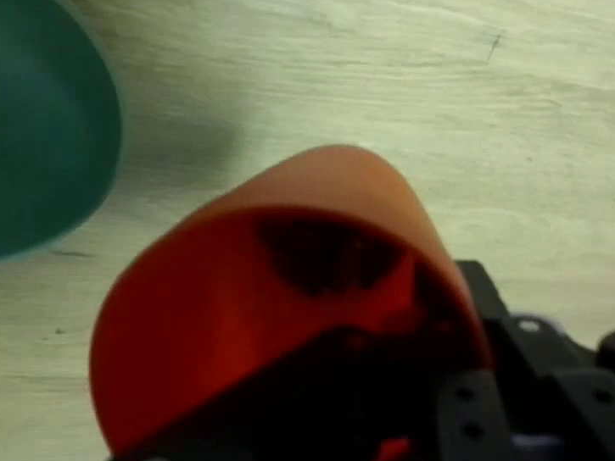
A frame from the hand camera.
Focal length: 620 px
[INFO] the spot at pixel [542, 5] depth estimate: 35.8 cm
[INFO] depth of the spot at pixel [16, 332]: 40.4 cm
[INFO] the spot at pixel [610, 56] z distance from camera: 39.2 cm
[INFO] nearest pick (the spot at pixel [430, 0], the spot at pixel [597, 402]): the spot at pixel [597, 402]
[INFO] point-to-point distance the spot at pixel [610, 56]–the spot at pixel [16, 332]: 41.8 cm
[INFO] the spot at pixel [148, 60] z-depth: 32.0 cm
[INFO] depth at the spot at pixel [436, 400]: 9.5 cm
